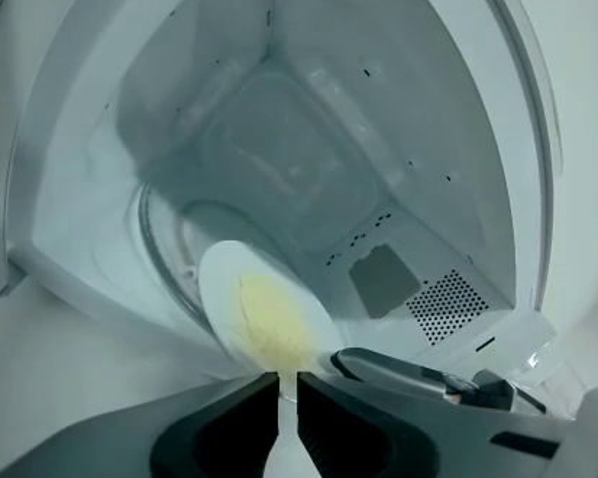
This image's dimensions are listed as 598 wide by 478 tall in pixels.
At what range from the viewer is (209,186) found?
27.6cm

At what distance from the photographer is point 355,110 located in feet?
0.810

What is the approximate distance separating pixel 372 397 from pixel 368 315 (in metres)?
0.193

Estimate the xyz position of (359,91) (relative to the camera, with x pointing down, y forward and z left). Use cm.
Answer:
(-15.3, 20.6, -6.3)

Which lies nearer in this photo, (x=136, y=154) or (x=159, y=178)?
(x=136, y=154)

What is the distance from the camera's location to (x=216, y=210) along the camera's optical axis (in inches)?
9.96

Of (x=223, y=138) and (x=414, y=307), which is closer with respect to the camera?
(x=414, y=307)

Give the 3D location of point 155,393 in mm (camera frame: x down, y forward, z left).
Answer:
(98, 104, 93)

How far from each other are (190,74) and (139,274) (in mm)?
193

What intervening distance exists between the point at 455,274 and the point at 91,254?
297 mm

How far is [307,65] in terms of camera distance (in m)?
0.220

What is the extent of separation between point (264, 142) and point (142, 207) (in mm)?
201

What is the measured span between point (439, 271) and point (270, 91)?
30.3 cm

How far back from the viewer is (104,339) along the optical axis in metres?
0.101

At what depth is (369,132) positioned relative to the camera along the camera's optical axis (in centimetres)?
26.4

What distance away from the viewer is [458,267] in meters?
0.200

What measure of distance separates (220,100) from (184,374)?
304 millimetres

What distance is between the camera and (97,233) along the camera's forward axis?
0.325 ft

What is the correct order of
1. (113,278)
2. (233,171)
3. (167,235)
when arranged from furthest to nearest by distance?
(233,171)
(167,235)
(113,278)

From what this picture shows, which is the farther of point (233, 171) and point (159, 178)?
point (233, 171)

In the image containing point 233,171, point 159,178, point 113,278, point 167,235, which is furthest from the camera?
point 233,171

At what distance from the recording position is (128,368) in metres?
0.101

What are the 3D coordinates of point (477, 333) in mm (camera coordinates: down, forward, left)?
(79, 153, -159)
